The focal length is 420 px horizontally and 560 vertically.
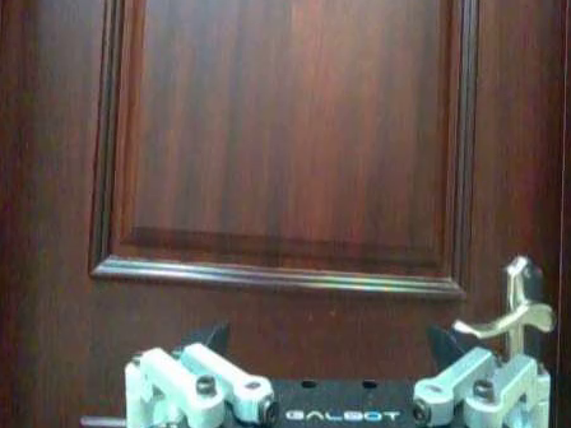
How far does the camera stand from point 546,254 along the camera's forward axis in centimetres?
48.4

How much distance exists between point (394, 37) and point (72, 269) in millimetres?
428

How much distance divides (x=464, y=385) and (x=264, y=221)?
36.7cm

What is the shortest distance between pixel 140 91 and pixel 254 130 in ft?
0.45

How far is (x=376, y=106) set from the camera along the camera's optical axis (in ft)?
1.60

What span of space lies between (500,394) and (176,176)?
1.368 feet

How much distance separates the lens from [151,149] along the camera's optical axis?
0.49 metres

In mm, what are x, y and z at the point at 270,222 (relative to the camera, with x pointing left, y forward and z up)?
(16, 488, -7)

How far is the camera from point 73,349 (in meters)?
0.49

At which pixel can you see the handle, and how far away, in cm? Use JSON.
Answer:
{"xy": [514, 312], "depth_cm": 44.1}

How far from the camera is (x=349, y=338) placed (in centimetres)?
48.5

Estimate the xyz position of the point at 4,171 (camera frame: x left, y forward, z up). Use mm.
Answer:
(316, 484, 37)

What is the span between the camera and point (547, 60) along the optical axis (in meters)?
0.48

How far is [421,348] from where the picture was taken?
48.4 centimetres

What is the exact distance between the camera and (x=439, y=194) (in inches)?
19.15
